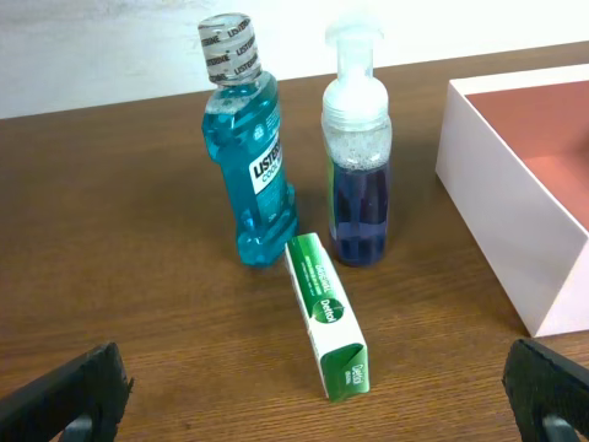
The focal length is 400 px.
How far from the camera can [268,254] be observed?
12.32 inches

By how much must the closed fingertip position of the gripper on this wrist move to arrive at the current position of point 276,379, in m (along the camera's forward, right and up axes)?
(0.155, -0.016, -0.066)

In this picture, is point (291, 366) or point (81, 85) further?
point (81, 85)

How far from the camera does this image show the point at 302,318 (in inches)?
11.11

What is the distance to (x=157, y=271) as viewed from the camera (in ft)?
1.094

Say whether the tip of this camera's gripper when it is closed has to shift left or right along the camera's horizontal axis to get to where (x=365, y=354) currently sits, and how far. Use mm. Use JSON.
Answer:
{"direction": "right", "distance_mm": 32}

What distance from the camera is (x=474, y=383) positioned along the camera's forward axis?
0.231 m

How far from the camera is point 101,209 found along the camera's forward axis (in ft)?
1.341

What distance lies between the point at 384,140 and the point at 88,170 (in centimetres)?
36.2

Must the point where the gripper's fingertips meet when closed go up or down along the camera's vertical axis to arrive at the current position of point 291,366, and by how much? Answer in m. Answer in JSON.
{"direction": "down", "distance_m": 0.059}

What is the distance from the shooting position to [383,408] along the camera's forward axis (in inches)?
9.00

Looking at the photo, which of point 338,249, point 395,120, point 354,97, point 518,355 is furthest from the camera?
point 395,120

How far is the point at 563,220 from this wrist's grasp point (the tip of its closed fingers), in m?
0.175

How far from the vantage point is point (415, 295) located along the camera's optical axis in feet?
0.931

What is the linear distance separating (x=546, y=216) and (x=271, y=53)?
0.465 meters

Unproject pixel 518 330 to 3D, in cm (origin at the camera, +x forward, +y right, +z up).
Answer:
(25.3, 14.8, -7.3)

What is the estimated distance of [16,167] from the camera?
49.0 centimetres

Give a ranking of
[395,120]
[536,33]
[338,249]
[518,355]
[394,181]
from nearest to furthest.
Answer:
1. [518,355]
2. [338,249]
3. [394,181]
4. [395,120]
5. [536,33]

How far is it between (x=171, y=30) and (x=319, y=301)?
0.477 metres

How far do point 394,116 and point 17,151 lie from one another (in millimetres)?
474

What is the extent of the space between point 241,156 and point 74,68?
450mm

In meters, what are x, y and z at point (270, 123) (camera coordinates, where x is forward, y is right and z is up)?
(0.257, -0.015, 0.062)

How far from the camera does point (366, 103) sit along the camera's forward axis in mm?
237

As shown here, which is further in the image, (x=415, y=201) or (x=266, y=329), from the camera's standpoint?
(x=415, y=201)

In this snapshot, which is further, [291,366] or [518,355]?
[291,366]

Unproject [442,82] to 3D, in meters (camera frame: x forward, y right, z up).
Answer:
(0.536, 0.204, 0.191)

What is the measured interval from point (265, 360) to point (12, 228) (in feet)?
0.988
